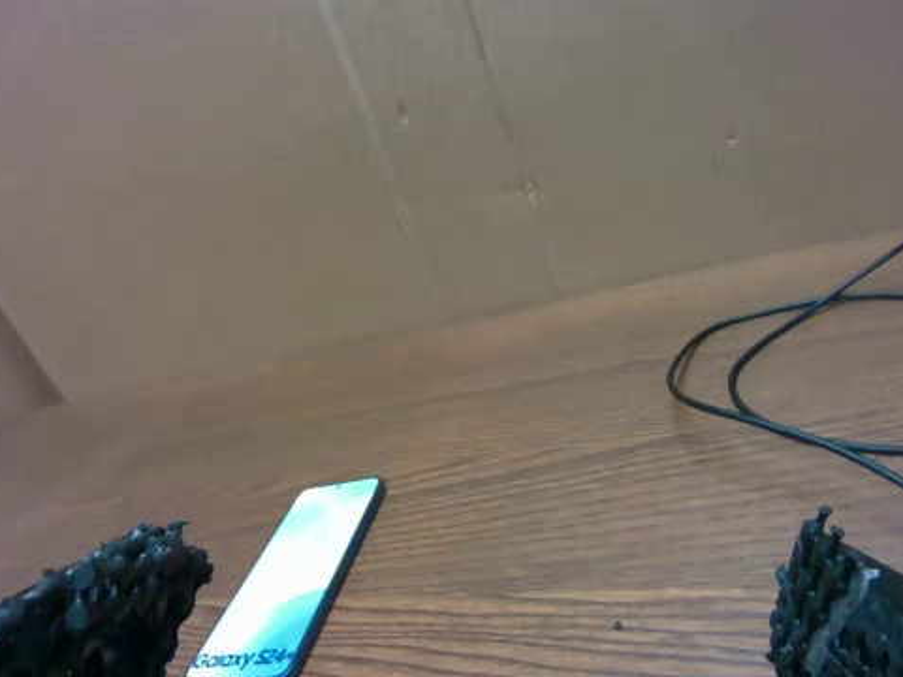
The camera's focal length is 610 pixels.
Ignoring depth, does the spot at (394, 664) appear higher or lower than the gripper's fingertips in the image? Lower.
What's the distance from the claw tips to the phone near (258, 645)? 314 mm.
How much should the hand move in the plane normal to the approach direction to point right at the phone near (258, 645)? Left 134 mm; down 231 mm.
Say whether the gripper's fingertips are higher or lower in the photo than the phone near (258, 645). Higher.
